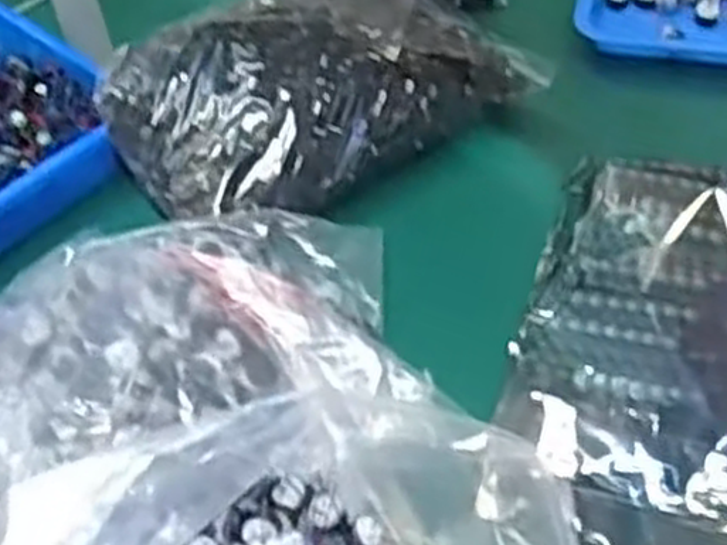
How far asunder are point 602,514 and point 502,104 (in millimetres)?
410

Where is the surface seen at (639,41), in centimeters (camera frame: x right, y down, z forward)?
(26.5, -22.1, 101.2)

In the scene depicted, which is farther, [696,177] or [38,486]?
[696,177]

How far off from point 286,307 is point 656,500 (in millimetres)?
281

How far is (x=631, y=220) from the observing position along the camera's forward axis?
812 millimetres

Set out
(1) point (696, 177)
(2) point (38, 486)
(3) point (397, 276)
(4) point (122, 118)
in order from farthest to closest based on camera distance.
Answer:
(3) point (397, 276)
(4) point (122, 118)
(1) point (696, 177)
(2) point (38, 486)

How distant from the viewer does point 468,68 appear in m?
0.927

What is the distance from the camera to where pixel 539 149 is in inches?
38.68

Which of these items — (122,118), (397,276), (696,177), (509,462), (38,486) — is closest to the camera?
(38,486)

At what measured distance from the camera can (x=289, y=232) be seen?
820mm

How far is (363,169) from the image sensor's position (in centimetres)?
90.2

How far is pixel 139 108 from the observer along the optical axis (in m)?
0.895

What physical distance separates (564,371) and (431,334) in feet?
0.867

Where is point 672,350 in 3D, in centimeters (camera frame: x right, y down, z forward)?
(22.3, 5.6, 75.2)

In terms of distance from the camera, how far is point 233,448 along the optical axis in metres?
0.556

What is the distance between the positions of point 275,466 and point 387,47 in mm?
453

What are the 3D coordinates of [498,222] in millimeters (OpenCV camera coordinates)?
(127, -47, 998)

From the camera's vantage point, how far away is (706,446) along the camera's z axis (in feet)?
2.327

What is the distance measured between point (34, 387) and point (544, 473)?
341 millimetres

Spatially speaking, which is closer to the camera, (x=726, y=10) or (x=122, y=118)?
(x=122, y=118)

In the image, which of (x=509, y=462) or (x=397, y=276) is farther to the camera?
(x=397, y=276)

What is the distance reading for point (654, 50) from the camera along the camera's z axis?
1012 millimetres

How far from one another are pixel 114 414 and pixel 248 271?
0.425 ft
